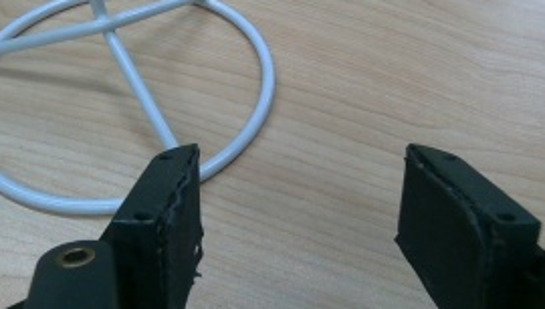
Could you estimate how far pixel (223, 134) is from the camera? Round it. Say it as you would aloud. Eighteen centimetres.
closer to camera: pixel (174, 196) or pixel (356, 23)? Pixel (174, 196).
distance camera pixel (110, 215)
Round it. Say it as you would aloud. Fifteen centimetres.
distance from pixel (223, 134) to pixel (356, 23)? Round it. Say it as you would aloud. Ten centimetres.
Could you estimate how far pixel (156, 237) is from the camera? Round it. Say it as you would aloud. Seven centimetres.
